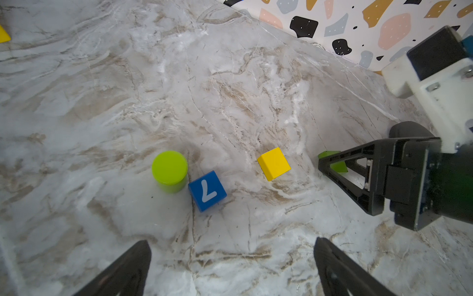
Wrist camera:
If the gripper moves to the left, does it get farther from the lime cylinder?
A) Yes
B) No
B) No
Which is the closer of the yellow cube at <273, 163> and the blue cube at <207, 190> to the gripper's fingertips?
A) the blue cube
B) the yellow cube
A) the blue cube
